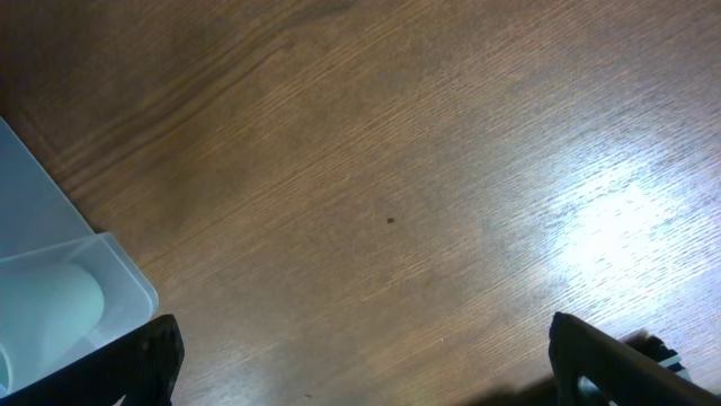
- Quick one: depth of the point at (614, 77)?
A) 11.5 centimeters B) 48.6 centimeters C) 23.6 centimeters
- C
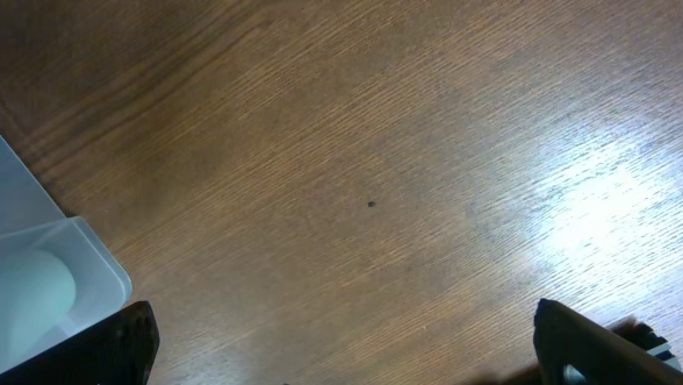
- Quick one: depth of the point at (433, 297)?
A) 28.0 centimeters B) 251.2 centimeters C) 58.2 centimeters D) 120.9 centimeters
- A
